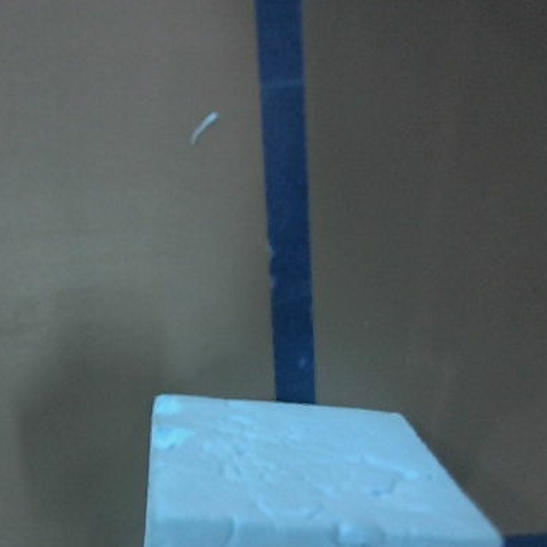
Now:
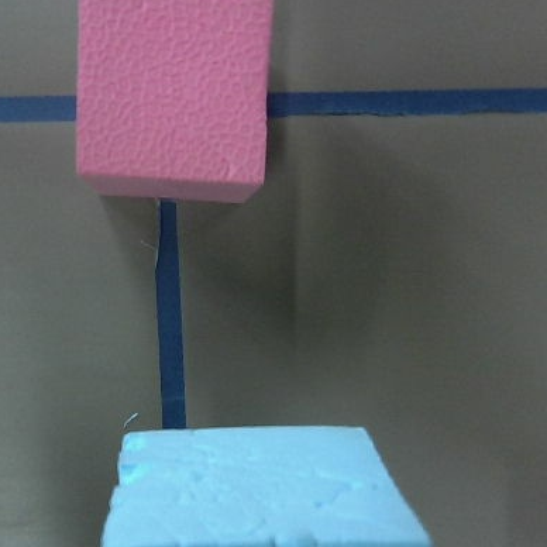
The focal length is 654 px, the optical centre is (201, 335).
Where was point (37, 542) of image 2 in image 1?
[49, 360]
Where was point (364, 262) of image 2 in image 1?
out of view
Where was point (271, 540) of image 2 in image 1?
moved
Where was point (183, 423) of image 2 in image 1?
[301, 135]
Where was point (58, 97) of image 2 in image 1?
out of view
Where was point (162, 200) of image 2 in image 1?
out of view
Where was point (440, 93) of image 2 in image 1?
out of view
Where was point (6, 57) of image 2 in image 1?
out of view
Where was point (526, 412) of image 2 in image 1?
out of view
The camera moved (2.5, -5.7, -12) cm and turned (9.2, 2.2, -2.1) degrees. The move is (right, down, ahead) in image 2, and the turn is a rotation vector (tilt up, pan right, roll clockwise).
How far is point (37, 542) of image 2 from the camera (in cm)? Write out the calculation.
Same point in image 1: (49, 360)
Lens distortion: small
Corrected for the turn = (49, 360) rotated by (-9.2, -2.2, 2.1) degrees = (16, 461)
Parallax in y = 461 - 542 = -81 px
Pixels from centre = 461 - 335 = 126 px
Depth = (focal length * move down - pixels from centre * move ahead) / parallax = (654 * (-5.7) - 126 * (-12)) / (-81) = (-3727.8 - (-1512)) / (-81) = -2215.8 / (-81) = 27.4 cm
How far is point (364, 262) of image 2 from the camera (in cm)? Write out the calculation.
Same point in image 1: out of view, so can't triangulate
Depth by eye ~ 27.1 cm
